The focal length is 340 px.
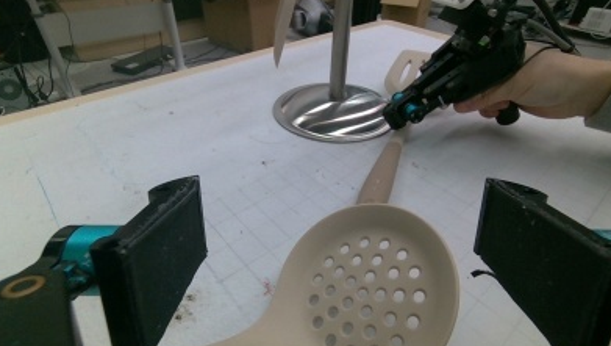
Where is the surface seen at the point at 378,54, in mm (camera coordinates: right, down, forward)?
(124, -201, 576)

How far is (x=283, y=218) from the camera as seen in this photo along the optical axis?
27.1cm

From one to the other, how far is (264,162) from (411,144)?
0.155 m

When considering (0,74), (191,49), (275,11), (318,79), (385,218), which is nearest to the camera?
(385,218)

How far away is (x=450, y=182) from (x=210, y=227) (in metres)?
0.215

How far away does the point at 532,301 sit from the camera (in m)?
0.076

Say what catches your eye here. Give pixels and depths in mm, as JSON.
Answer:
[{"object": "beige skimmer", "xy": [366, 279], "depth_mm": 195}]

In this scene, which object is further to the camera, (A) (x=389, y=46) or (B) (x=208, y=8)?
(B) (x=208, y=8)

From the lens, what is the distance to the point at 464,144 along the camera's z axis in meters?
0.360

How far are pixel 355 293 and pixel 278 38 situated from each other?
0.280 meters

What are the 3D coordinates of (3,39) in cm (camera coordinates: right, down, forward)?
(-187.3, -82.5, 211.4)

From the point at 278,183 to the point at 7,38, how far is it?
2694mm

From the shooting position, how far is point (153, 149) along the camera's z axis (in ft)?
1.135

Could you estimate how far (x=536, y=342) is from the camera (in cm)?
19.5

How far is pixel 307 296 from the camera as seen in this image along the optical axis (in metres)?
0.204

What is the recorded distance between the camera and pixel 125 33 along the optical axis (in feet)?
5.950

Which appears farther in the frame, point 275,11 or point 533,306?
point 275,11

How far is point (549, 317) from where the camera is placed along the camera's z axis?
0.234 ft
